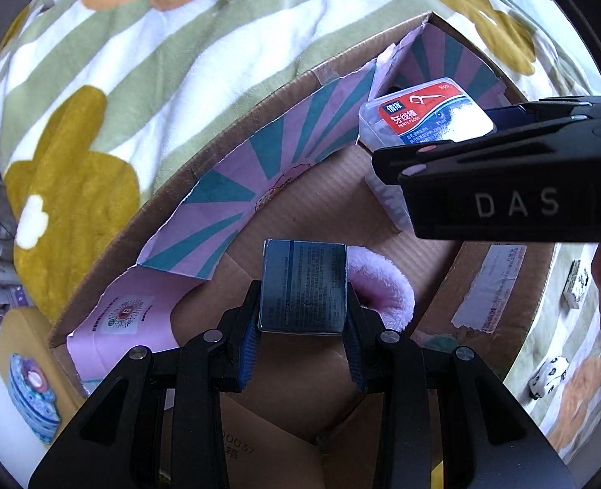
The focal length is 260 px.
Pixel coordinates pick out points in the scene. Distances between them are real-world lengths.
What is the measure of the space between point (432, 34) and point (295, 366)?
27.3 centimetres

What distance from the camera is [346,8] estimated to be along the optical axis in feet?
0.68

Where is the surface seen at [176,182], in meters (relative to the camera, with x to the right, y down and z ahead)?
(-0.044, -0.021, 0.080)

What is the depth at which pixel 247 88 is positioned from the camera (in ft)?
0.63

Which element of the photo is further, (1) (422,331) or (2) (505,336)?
(1) (422,331)

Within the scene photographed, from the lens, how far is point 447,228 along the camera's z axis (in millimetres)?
63

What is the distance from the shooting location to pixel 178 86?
0.622ft

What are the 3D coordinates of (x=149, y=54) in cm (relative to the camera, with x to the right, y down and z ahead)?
(-16.4, -19.9, 18.1)

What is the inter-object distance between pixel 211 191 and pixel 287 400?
0.497ft

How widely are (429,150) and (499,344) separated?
0.356 feet

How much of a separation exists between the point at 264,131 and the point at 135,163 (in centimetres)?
15.6

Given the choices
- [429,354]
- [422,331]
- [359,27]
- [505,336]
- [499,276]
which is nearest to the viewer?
[429,354]

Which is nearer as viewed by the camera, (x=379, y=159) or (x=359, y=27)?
(x=379, y=159)

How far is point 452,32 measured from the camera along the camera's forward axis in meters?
0.12

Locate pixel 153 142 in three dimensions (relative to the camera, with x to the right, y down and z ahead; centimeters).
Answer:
(-13.1, -8.8, 18.7)

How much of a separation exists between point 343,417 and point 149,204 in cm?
19.1

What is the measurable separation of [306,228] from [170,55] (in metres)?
0.23

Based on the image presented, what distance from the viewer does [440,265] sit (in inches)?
7.56

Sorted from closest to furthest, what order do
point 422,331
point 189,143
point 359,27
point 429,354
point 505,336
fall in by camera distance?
point 429,354, point 505,336, point 422,331, point 189,143, point 359,27

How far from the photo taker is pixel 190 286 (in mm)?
147

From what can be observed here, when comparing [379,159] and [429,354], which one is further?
[379,159]

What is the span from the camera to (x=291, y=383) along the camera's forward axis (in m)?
0.17

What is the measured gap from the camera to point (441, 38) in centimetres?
12.6
